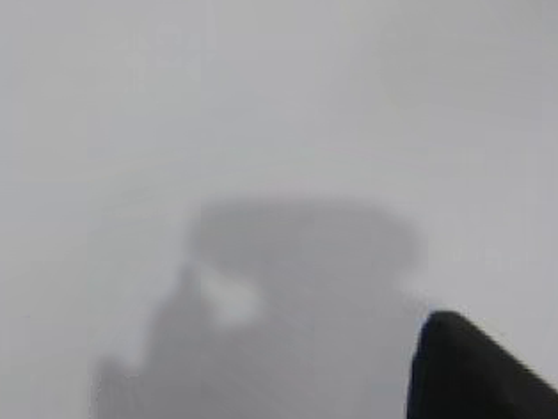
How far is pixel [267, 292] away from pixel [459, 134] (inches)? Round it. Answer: 4
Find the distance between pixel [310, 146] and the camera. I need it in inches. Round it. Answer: 14
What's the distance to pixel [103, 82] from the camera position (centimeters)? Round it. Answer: 37
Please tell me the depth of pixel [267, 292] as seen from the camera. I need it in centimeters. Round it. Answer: 33
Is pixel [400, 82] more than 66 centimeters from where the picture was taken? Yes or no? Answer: no
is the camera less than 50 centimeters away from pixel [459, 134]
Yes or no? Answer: yes
